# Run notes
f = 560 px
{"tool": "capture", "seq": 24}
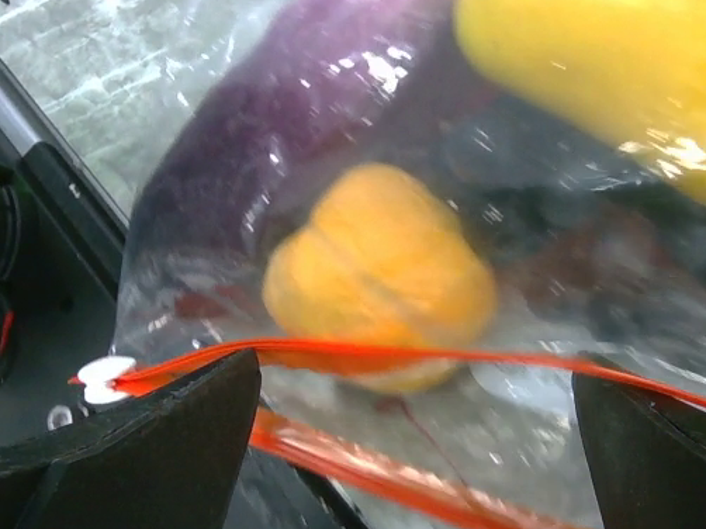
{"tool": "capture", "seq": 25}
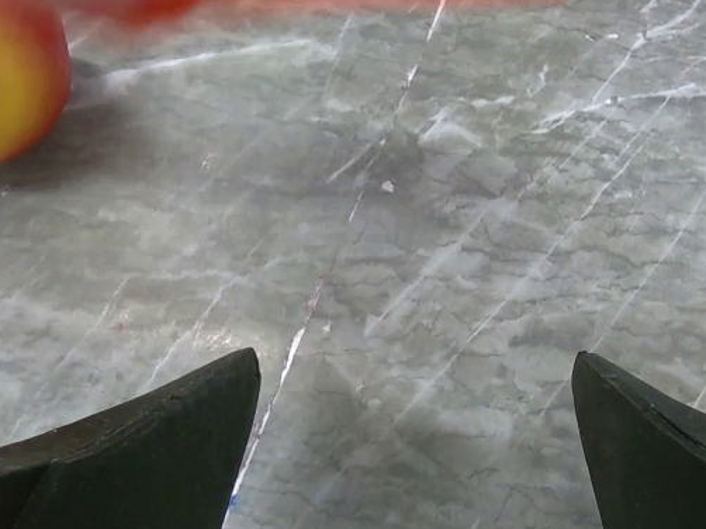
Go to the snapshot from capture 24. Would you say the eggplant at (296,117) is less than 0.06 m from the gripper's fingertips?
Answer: nope
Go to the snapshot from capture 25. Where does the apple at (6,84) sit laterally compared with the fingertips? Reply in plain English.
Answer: Compared with the fingertips, the apple at (6,84) sits off to the side by 0.137 m left.
